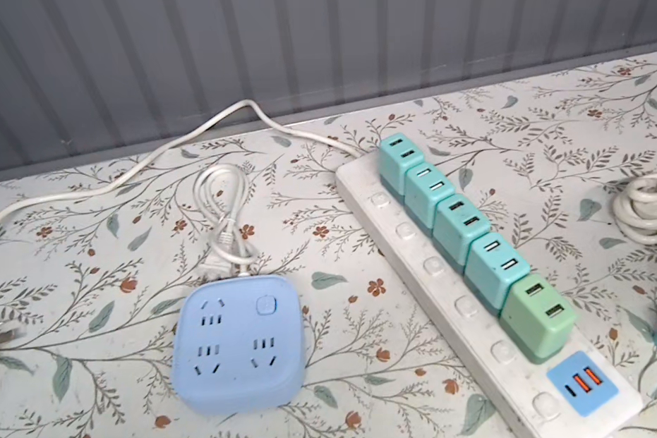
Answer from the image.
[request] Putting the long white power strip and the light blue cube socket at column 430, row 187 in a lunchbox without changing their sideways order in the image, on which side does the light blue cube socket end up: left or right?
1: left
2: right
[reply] 1
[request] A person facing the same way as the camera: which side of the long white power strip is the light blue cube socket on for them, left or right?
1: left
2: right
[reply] 1
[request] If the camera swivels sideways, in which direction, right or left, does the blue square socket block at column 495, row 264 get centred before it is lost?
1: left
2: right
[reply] 2
